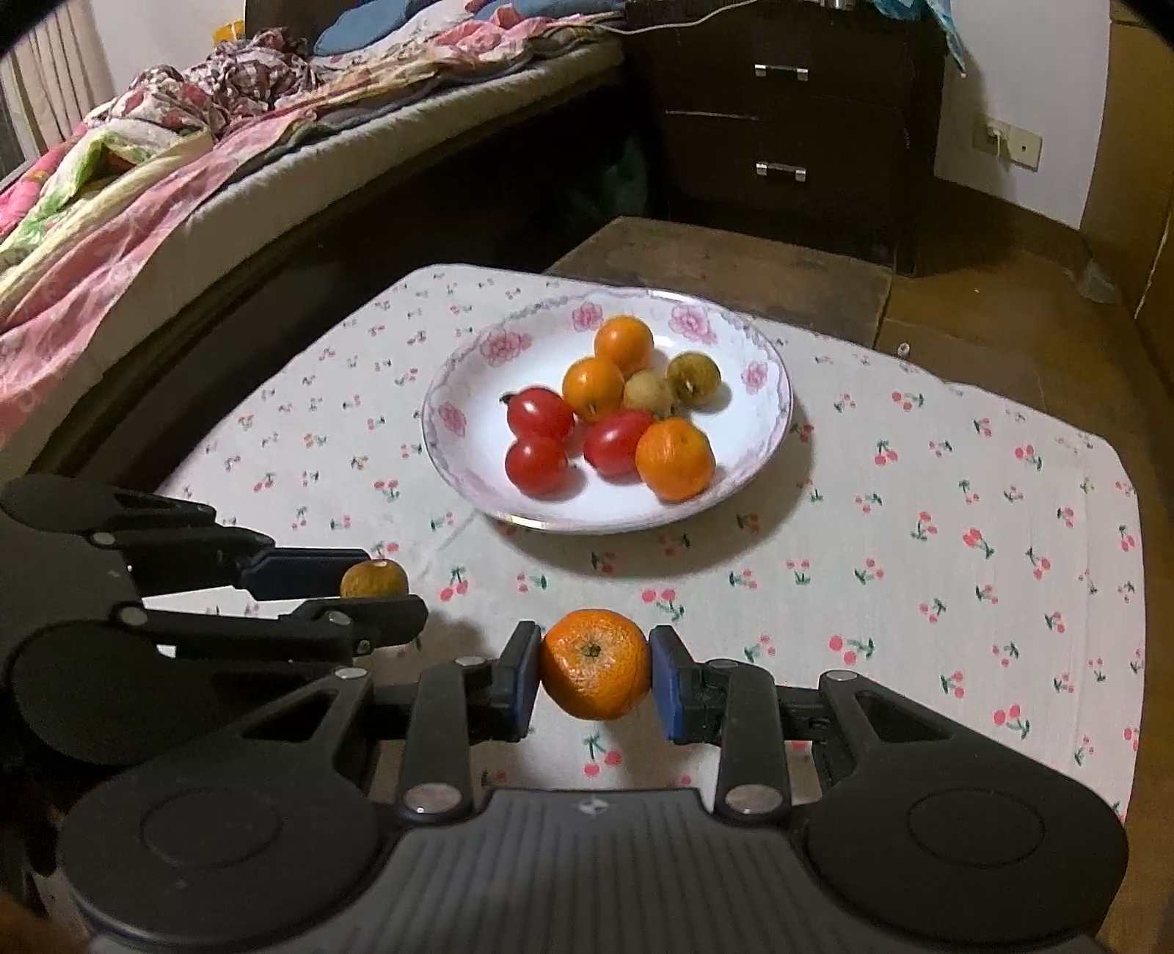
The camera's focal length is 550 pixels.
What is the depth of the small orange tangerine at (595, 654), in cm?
14.2
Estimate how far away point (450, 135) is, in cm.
49.9
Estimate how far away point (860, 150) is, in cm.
70.7
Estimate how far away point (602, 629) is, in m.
0.14
